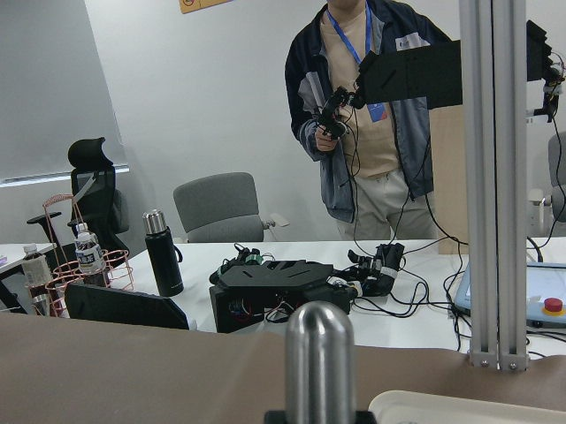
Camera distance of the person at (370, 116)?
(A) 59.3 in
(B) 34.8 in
A
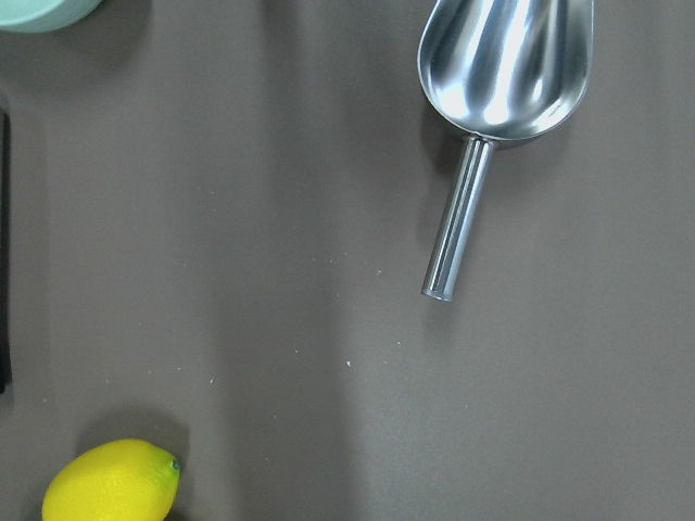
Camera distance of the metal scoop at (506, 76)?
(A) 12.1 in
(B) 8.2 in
A
